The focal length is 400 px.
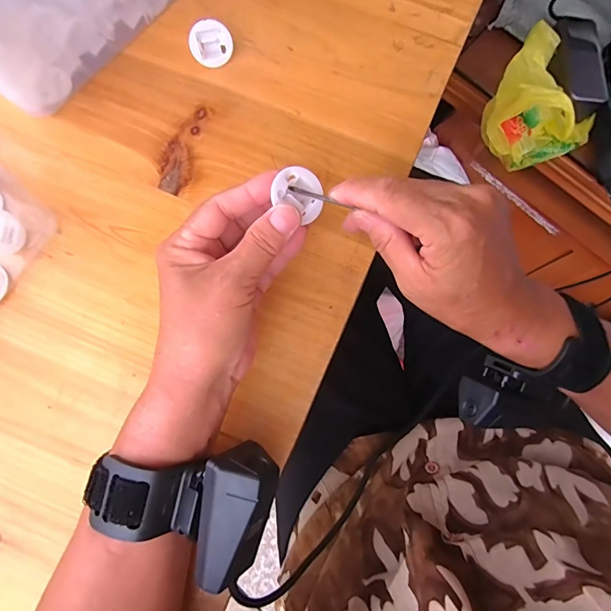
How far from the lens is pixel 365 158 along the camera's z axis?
31.3 centimetres

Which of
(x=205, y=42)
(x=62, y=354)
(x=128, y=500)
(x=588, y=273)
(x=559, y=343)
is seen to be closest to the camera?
(x=128, y=500)

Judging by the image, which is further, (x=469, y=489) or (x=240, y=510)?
(x=469, y=489)

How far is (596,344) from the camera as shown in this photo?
23.5 cm

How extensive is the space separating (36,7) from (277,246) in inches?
8.94

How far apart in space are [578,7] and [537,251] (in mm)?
387

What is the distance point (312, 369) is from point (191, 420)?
0.101 meters

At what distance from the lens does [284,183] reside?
0.229 metres

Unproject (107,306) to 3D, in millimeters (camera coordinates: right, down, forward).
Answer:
(-145, 1, 290)

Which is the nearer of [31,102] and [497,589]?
[497,589]

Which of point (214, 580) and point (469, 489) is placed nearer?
point (214, 580)

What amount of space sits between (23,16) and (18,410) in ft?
0.844

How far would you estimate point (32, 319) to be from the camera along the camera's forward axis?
11.29 inches

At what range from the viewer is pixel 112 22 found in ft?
1.011

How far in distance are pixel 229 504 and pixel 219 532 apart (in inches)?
0.68

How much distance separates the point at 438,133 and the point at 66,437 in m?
0.724

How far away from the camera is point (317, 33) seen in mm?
334

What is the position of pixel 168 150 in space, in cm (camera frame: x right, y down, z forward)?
(-10.8, -12.2, 31.2)

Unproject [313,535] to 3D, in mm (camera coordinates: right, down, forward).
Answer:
(7, 221, 380)

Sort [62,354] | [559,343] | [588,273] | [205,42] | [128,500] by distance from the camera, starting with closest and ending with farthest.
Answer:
1. [128,500]
2. [559,343]
3. [62,354]
4. [205,42]
5. [588,273]

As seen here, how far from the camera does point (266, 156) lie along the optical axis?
31.2 cm

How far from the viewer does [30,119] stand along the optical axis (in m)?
0.318

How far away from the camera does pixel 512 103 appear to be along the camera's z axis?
0.482m
